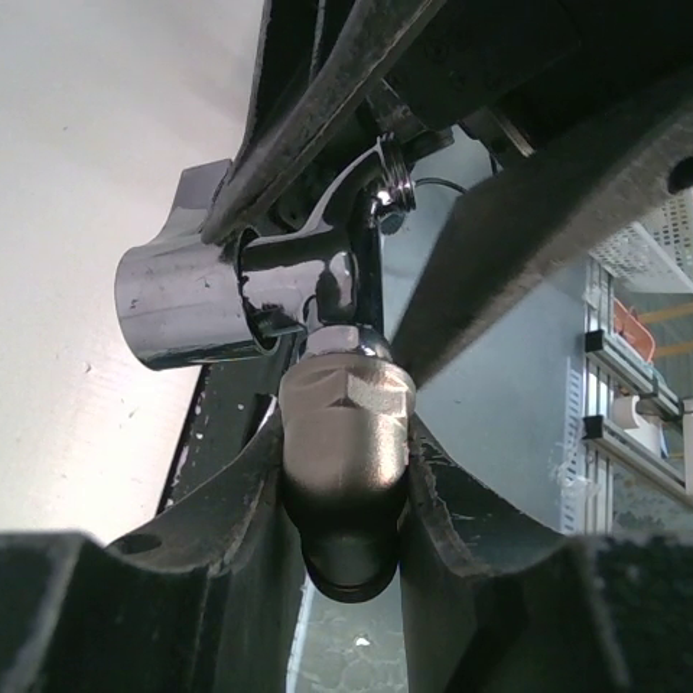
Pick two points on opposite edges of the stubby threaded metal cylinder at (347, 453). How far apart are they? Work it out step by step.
Real size ≈ 4.4 cm
Edges: (347, 354), (347, 601)
Size in pixels = 601 - 354 = 247 px
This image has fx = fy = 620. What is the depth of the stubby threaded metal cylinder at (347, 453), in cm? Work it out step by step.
Distance from the camera = focal length * real size / size in pixels = 620 * 4.4 / 247 = 11.0 cm
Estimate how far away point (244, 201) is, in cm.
12.1
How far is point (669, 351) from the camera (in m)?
3.30
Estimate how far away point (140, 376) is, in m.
0.39
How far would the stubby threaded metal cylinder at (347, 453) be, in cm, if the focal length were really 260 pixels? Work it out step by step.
Distance from the camera = focal length * real size / size in pixels = 260 * 4.4 / 247 = 4.6 cm
